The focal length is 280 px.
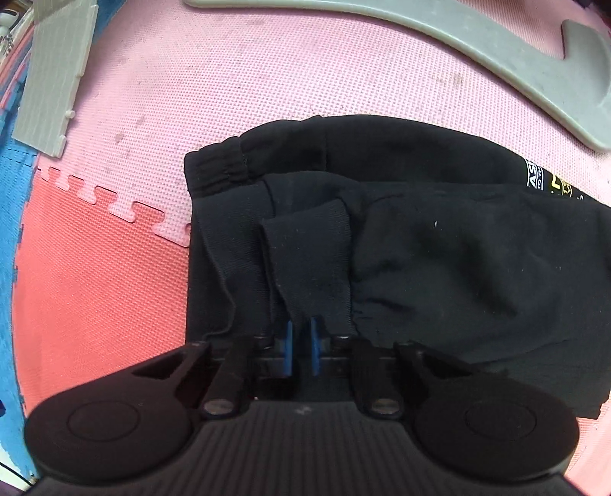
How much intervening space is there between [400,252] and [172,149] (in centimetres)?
23.4

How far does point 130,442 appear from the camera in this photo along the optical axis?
0.043 m

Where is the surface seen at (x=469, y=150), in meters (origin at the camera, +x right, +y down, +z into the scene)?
(0.111, -0.071, 0.158)

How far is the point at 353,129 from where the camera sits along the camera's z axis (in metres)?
0.163

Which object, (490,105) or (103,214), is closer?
(490,105)

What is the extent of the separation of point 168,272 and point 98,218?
0.124 meters

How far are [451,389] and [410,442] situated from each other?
22mm

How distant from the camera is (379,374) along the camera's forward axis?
0.074 meters

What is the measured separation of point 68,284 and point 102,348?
0.097m

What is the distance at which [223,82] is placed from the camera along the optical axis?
24.7 centimetres

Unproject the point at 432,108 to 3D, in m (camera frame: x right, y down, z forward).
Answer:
(0.120, -0.138, 0.219)

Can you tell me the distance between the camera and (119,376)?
62 mm

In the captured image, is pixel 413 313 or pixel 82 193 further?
pixel 82 193

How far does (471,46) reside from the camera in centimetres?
20.0

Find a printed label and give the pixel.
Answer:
[550,183]

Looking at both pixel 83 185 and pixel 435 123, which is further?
pixel 83 185

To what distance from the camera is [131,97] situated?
26.5 centimetres

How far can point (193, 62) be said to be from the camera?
254mm
